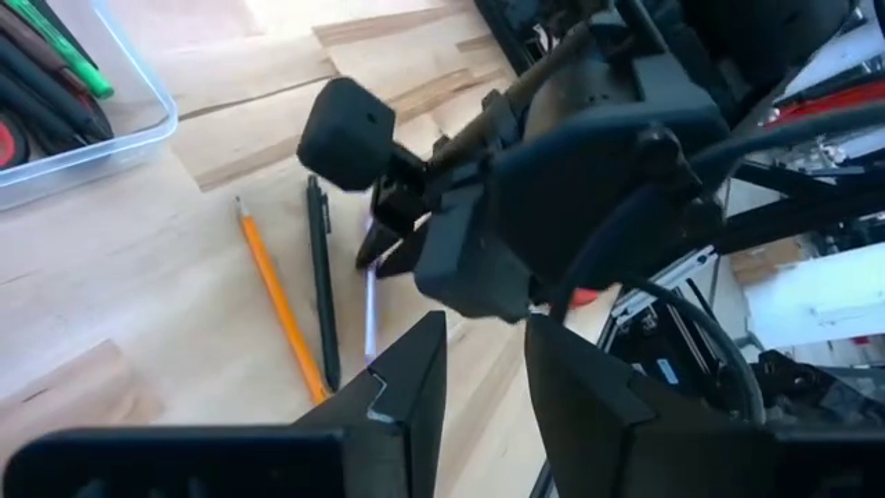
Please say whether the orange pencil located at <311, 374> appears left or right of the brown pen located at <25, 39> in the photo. Right
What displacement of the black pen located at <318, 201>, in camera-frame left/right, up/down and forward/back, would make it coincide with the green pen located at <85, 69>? Left 9.2 centimetres; up 5.5 centimetres; back 8.9 centimetres
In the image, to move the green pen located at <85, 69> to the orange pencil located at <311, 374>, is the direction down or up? Down
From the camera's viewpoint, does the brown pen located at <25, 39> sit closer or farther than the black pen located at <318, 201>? Closer
